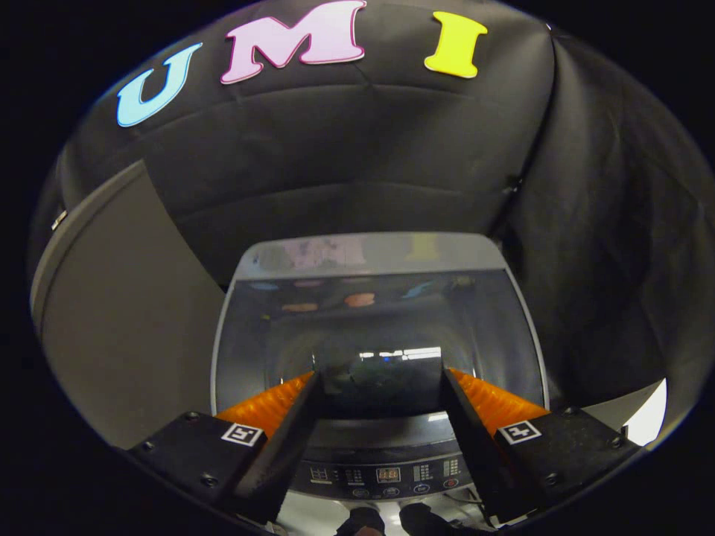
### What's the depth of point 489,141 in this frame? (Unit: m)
0.556

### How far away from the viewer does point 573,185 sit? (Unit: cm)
45.5

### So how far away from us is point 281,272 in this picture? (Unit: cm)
28.8

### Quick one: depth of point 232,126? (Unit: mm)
462

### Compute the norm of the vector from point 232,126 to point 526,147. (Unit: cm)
86.8

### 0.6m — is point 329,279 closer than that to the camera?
Yes.

